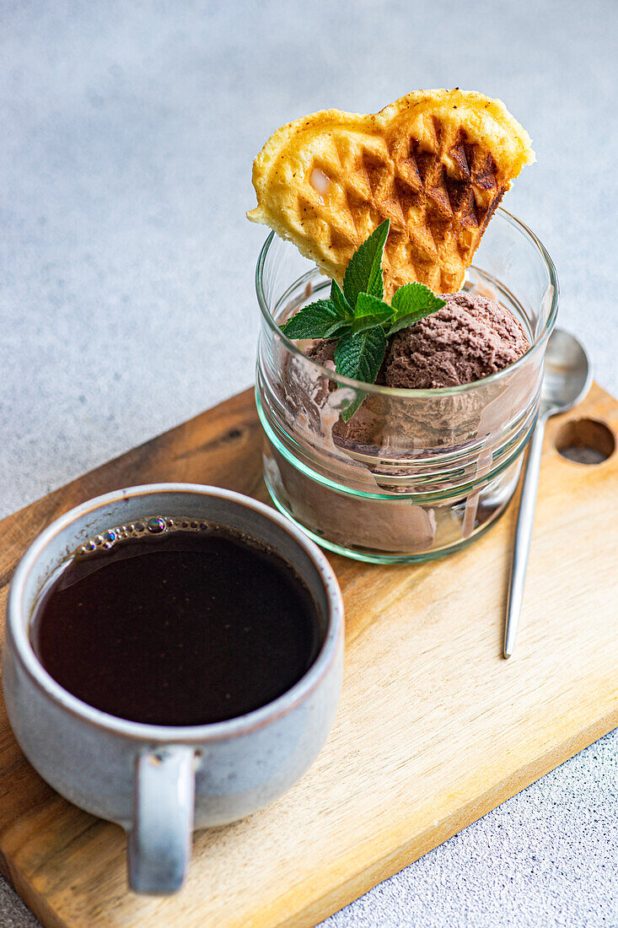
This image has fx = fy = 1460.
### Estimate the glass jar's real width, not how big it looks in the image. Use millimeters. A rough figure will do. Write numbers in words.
One hundred three millimetres.

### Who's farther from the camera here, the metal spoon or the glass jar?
The metal spoon.

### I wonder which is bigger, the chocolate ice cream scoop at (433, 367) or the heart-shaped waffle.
The heart-shaped waffle.

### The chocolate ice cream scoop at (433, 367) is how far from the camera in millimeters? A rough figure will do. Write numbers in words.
Four hundred twelve millimetres.

